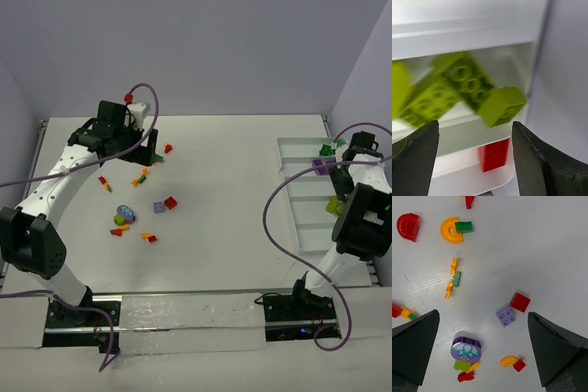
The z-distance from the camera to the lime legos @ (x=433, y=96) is 17.7 centimetres.
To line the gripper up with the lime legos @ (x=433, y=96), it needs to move 3.4 centimetres left.
